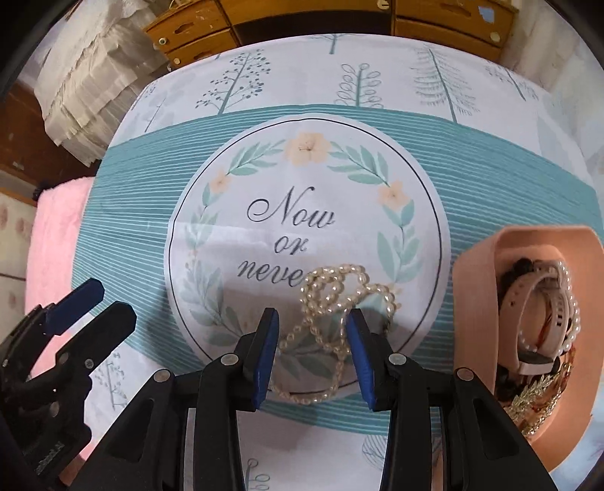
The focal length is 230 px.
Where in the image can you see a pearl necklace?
(332, 298)

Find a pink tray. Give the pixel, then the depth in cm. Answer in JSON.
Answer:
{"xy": [474, 287], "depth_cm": 9.2}

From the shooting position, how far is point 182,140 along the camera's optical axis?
18.1 cm

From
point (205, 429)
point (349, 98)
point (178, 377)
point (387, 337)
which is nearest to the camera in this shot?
point (205, 429)

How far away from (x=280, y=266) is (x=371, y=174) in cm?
8.3

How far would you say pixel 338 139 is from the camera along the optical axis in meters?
0.148

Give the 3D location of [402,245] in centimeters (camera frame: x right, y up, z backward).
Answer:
(5.3, 0.9, -12.9)

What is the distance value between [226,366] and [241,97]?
0.224 m

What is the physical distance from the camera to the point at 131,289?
0.539 ft

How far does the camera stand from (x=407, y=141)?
0.139m

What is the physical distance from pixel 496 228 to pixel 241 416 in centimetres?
21.7

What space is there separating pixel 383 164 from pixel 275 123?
92mm

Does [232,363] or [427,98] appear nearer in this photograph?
[232,363]

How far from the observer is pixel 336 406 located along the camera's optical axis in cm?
12.0

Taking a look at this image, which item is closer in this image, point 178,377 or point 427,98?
point 178,377

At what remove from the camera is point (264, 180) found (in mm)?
153

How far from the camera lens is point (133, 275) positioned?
166mm

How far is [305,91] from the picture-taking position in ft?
0.533

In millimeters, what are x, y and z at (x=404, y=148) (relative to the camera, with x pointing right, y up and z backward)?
(65, 78, -139)
